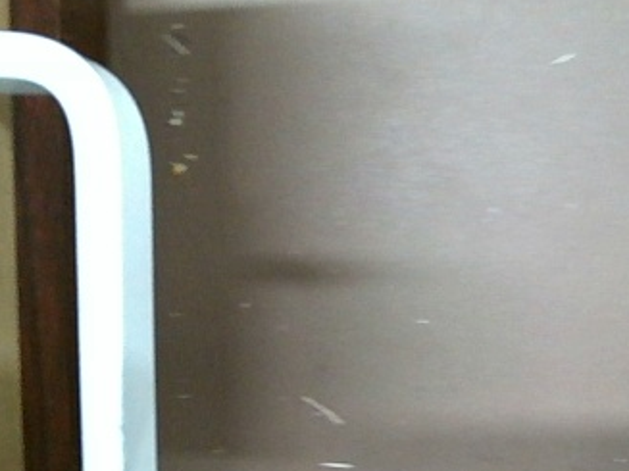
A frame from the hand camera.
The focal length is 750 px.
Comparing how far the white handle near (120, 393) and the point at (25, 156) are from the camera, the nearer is the white handle near (120, 393).
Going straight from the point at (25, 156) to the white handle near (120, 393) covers 6.6 centimetres.
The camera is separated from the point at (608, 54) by 25.1 centimetres.
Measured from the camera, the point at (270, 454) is 27.7 centimetres away.
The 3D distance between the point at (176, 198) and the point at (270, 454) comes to 10.2 centimetres.
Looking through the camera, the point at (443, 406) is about 26.1 centimetres away.
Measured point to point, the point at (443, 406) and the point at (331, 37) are 13.8 centimetres apart.
